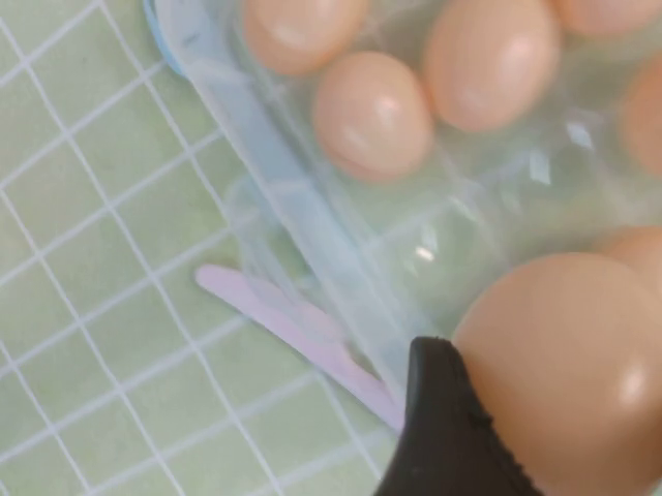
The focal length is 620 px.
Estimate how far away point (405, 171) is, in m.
0.23
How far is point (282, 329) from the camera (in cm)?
27.3
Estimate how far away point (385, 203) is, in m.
0.26
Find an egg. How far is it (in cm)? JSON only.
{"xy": [492, 51], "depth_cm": 19.4}
